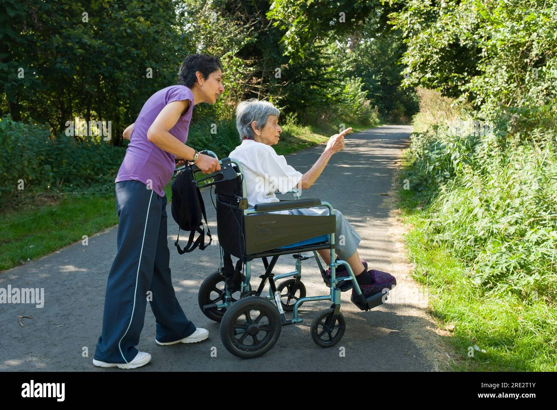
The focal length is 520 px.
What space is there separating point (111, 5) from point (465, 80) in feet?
29.3

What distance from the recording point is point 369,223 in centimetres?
761

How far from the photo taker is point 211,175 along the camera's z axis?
3340 mm

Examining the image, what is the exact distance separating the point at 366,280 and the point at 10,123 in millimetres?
6522

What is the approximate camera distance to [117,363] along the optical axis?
3.34 m

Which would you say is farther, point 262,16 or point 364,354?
point 262,16

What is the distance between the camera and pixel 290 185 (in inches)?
142

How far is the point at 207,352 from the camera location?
369 cm

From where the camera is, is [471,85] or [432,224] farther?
[471,85]

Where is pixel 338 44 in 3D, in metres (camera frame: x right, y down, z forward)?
(3.78, -10.04, 32.53)

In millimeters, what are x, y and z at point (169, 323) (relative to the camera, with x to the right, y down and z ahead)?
(-777, 844, 3709)

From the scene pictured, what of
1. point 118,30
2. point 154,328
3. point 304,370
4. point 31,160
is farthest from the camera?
point 118,30

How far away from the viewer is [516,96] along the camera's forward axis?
9.52 meters

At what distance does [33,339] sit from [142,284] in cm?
119

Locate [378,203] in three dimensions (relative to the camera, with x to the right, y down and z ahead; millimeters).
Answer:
(1754, -34, 9133)

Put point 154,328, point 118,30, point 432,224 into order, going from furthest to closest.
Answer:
point 118,30 > point 432,224 > point 154,328

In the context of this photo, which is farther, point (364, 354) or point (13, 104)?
point (13, 104)

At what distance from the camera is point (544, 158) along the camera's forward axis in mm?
5840

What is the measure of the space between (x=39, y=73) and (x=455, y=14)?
9.13 m

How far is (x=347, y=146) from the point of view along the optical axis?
20.8 meters

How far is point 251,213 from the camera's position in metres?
3.47

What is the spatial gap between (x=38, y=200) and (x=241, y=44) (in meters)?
12.0

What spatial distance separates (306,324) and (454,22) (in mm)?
9833
